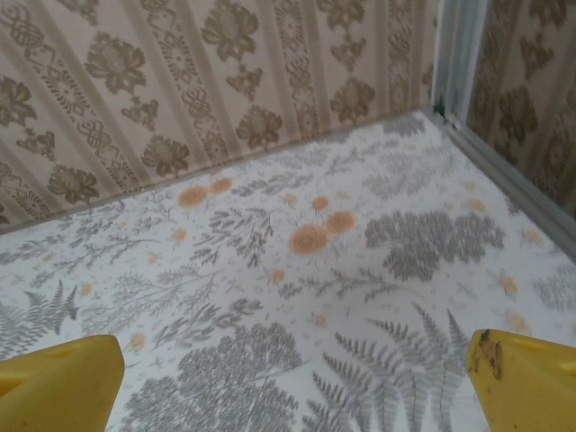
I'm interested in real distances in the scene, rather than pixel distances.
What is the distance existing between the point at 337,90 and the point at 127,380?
428 mm

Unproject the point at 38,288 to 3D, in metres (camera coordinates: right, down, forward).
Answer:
(-0.294, 0.085, 0.405)

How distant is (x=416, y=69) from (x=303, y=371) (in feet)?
1.419

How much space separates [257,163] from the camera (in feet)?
1.604

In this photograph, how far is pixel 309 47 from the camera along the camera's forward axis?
44.6cm

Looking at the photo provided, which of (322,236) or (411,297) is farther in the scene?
(322,236)

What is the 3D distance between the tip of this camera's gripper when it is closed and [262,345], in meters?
0.227

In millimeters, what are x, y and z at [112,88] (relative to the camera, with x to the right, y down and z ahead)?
(-218, -156, 428)

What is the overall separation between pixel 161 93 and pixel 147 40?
63mm

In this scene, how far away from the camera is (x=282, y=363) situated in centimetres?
29.1

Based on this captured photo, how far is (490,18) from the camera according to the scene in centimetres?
41.4

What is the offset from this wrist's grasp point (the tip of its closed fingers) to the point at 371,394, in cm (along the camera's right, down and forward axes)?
(5.9, 9.9, 16.8)

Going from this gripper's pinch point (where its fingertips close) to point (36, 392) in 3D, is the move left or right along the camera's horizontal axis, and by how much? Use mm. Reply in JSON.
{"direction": "left", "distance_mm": 48}

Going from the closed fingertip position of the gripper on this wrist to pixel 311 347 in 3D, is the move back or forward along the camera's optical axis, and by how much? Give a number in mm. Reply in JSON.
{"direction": "forward", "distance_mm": 202}

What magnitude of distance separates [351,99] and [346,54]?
6.6cm

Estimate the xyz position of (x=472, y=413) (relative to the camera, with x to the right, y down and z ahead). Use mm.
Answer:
(126, 137, 241)

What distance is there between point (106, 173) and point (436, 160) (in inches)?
17.64

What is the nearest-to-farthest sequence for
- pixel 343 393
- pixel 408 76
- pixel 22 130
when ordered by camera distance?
pixel 343 393 → pixel 22 130 → pixel 408 76

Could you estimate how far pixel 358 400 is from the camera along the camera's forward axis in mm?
260

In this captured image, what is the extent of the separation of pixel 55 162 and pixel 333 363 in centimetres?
44.8

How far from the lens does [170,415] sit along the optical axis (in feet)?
0.915

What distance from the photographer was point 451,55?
0.466m

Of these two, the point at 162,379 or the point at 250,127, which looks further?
the point at 250,127

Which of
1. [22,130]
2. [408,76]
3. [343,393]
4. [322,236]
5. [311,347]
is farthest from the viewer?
[408,76]

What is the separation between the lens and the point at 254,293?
1.127 ft

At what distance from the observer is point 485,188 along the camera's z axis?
37.9 centimetres

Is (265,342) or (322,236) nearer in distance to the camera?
(265,342)
